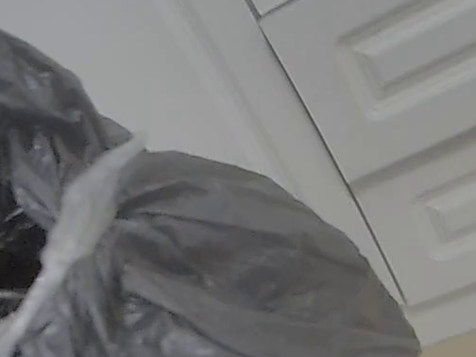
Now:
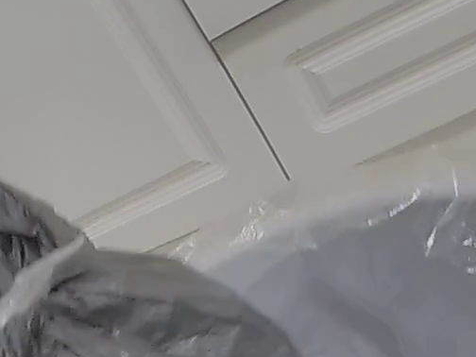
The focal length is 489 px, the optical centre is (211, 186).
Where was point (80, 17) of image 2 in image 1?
[227, 152]
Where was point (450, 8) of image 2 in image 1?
out of view
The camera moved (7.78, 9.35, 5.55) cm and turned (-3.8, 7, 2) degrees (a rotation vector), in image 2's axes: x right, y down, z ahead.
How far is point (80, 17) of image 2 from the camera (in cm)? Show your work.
Same point in image 1: (227, 152)
Lens distortion: too large to triangulate
Depth by eye ~ 44.7 cm
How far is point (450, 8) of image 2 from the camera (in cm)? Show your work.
Same point in image 1: out of view, so can't triangulate
Depth by eye ~ 41.0 cm
